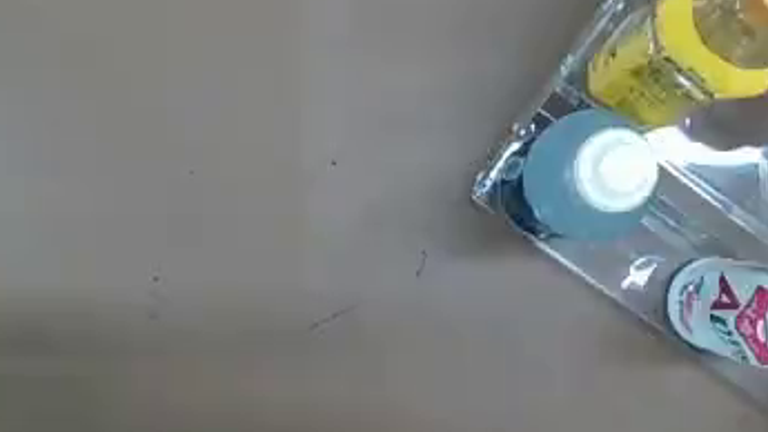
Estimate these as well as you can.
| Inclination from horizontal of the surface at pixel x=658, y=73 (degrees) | 88 |
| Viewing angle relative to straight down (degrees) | 1 |
